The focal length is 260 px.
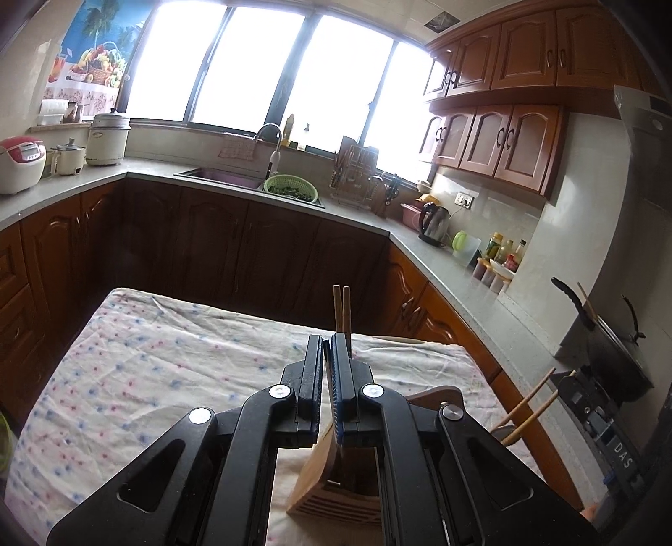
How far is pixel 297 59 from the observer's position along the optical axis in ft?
4.55

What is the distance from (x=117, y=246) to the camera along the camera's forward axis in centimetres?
107.6

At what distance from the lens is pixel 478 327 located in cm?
60.8

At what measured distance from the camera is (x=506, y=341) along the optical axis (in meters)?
0.56

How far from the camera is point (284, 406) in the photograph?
0.243 feet

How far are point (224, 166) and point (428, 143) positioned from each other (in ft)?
4.56

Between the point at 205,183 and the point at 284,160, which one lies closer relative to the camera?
the point at 205,183

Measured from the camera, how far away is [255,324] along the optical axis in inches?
16.85

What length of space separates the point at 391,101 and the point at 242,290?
5.689 feet

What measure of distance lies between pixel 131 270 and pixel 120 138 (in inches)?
30.32

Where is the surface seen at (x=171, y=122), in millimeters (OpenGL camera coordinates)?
(-1132, 1147, -1439)

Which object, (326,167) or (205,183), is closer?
(205,183)

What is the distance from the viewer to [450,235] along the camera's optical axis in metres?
1.57

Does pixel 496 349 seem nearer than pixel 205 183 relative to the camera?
Yes

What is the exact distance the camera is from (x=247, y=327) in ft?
1.37

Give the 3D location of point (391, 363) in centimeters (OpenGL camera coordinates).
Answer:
(12.5, -16.2, -44.6)

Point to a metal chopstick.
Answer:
[328,365]

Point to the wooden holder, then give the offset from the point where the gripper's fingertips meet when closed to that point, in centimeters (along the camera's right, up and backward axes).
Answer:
(336, 483), offset (0.9, -10.8, -0.5)

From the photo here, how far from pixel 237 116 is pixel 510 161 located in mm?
1745
